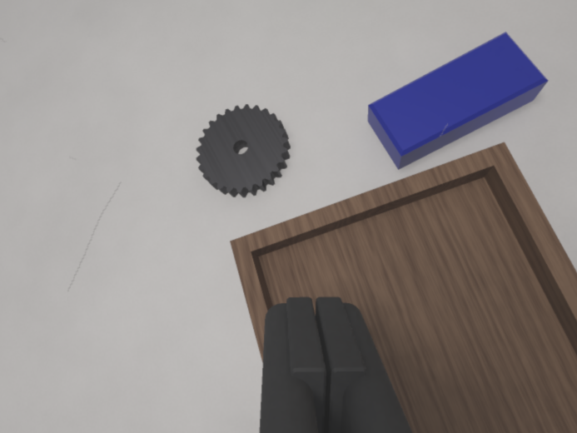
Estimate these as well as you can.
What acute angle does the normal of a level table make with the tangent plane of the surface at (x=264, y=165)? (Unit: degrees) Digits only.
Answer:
90
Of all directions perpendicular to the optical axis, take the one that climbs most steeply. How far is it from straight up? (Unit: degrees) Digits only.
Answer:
71
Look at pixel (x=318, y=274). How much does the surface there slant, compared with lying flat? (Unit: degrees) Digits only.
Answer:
0
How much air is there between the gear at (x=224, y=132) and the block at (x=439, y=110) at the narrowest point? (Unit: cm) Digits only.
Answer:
3
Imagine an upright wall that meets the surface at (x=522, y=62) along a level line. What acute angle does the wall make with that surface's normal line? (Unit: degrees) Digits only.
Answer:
0
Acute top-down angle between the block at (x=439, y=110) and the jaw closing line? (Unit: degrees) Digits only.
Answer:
25
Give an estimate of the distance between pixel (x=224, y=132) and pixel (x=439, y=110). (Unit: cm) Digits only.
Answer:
9
